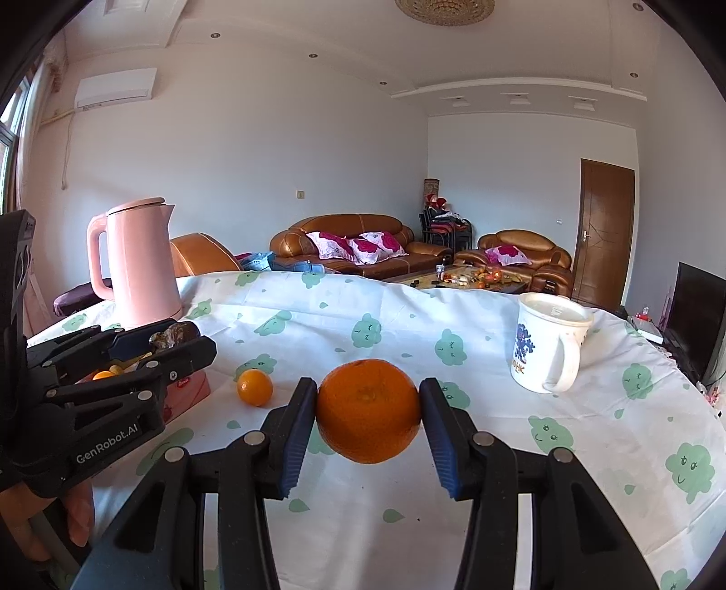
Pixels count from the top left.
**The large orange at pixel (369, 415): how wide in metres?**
0.042 m

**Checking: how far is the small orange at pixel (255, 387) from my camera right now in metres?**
0.238 m

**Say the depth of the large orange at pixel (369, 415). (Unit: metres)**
0.099 m

